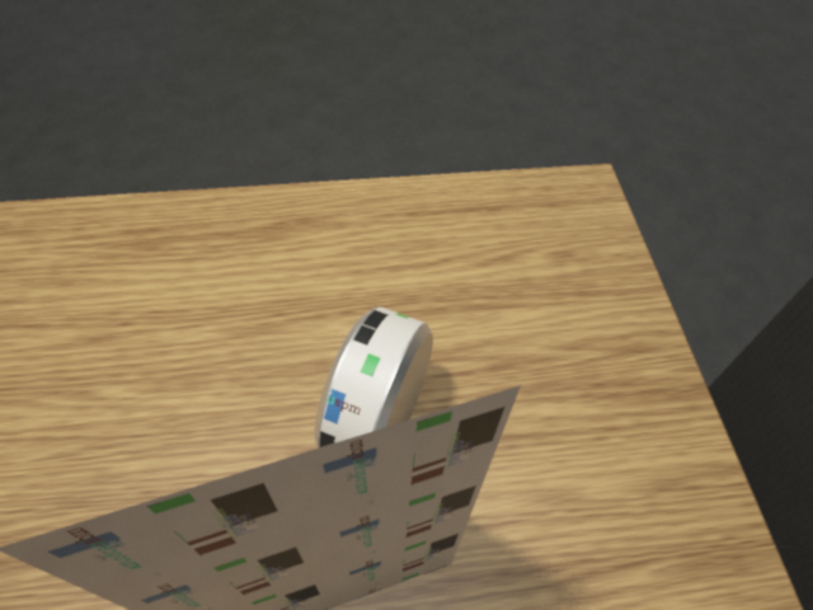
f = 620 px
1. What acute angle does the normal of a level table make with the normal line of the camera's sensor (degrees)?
34
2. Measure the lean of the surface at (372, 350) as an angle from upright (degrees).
89
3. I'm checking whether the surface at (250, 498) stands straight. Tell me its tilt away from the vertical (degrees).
0
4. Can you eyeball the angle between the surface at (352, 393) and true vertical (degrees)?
59
